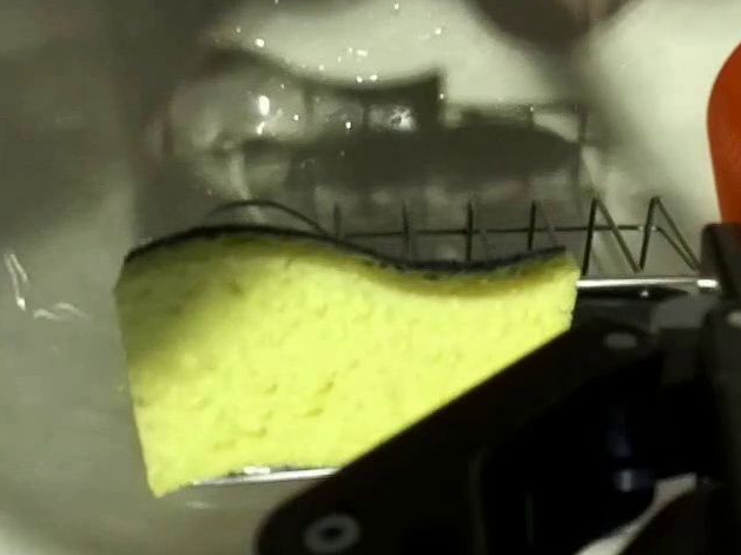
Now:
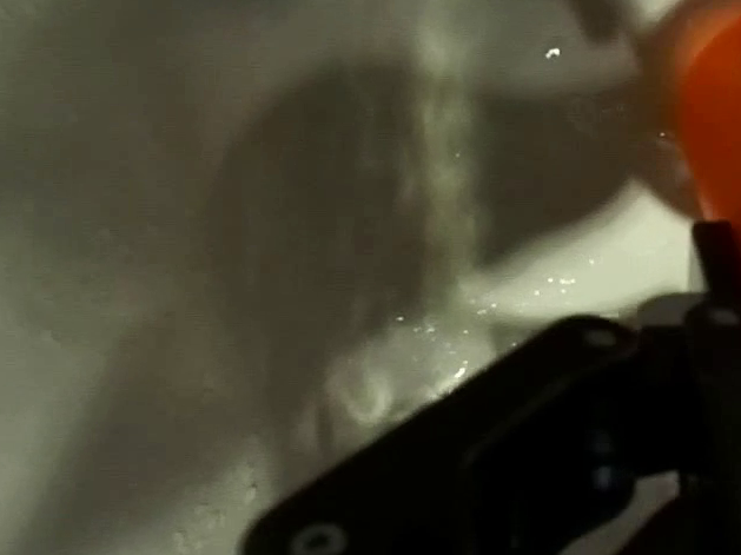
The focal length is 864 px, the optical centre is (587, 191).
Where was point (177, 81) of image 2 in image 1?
out of view
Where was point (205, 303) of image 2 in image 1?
[73, 39]
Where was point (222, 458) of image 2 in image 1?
[78, 168]
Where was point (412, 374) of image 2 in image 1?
[239, 114]
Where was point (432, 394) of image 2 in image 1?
[254, 132]
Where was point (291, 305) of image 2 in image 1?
[144, 49]
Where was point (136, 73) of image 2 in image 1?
out of view
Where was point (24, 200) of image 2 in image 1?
out of view
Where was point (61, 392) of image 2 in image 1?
out of view
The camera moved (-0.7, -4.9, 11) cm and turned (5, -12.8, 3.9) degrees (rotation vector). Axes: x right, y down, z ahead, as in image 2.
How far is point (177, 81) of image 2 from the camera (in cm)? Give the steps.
Same point in image 1: out of view, so can't triangulate
Estimated depth ≈ 22.8 cm
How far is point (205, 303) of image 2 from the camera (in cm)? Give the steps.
Same point in image 1: (73, 39)
Lens distortion: small
Without the rotation = (73, 39) rotated by (-5, 12.8, -3.9) degrees = (305, 152)
Shift in y = 152 - 303 = -151 px
Pixels from centre = 152 - 191 = -39 px
Depth = (focal length · move down - pixels from centre · move ahead) / shift = (864 · (-4.9) - (-39) · 11) / (-151) = (-4233.6 - (-429)) / (-151) = -3804.6 / (-151) = 25.2 cm
